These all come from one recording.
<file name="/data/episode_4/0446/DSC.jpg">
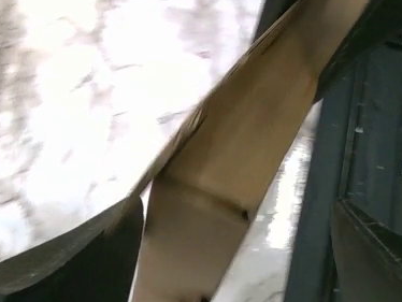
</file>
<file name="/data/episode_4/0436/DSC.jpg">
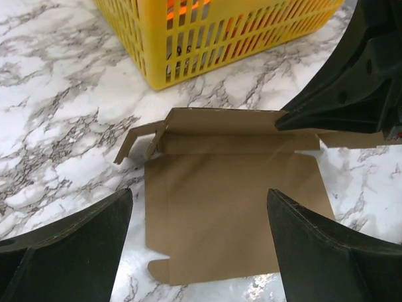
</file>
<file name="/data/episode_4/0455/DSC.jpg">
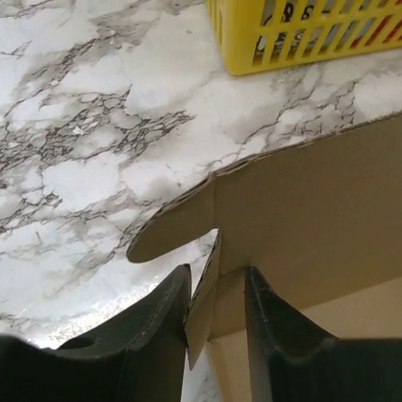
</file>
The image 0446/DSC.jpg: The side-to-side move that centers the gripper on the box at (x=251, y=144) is 6 millimeters to the right.
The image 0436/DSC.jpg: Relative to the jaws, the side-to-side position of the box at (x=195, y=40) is 11 millimeters to the left.
